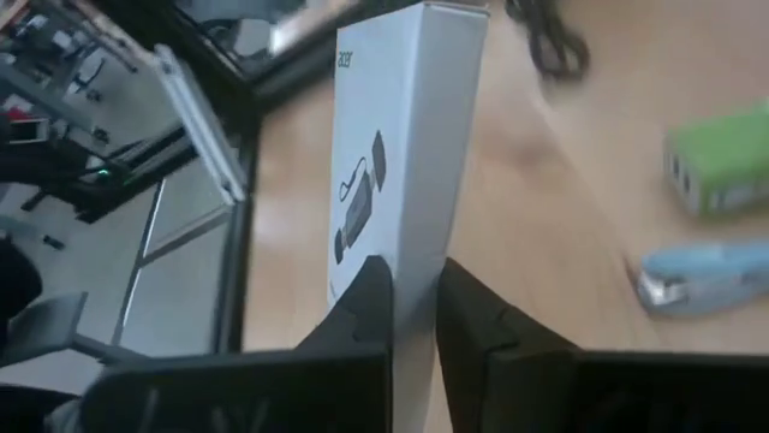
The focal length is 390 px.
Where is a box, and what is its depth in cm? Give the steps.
Location: (716, 149)
Edge pixels: (711, 119), (737, 208)
Size in the image = √((737 − 711)² + (208 − 119)²) = 93 px
Real size ≈ 3.6 cm
Depth = focal length × real size ÷ size in the image = 390 × 3.6 ÷ 93 = 15.1 cm
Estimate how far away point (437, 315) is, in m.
0.091
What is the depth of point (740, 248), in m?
0.140
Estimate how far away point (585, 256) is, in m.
0.179
